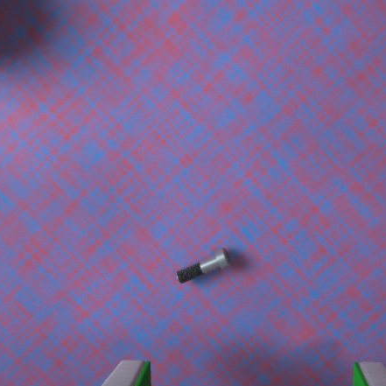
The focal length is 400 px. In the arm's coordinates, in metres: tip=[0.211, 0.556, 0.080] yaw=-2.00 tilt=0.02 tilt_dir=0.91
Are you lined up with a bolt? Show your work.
Bolt: at (205, 266)
Where the gripper would land: (252, 335)
Gap right in the image ≈ -0.016 m
Gap up in the image ≈ 0.029 m
Image right, in the arm's axes = (cos(yaw), sin(yaw)) = (cos(-2.00), sin(-2.00)) = (-0.416, -0.909)
Image up, in the arm's axes = (-sin(yaw), cos(yaw)) = (0.909, -0.416)
Move = gap right * image right + gap up * image up = -0.016 * (-0.416, -0.909) + 0.029 * (0.909, -0.416) = (0.033, 0.002) m
Goal = tip + move = (0.211, 0.556) + (0.033, 0.002) = (0.244, 0.558) m
Distance to move = sqrt(0.033^2 + 0.002^2) = 0.033 m
Lined up (within 0.02 m)? 0.033 >= 0.02, so no
